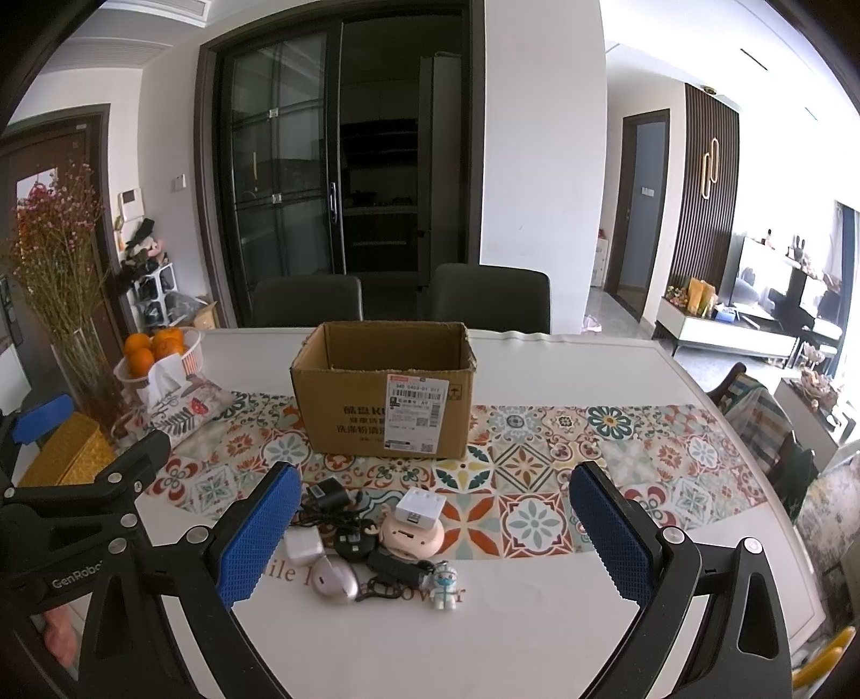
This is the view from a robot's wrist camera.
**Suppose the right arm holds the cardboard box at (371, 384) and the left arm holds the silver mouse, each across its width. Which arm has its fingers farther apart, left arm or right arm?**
Right arm

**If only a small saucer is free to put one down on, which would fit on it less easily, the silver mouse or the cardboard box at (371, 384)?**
The cardboard box

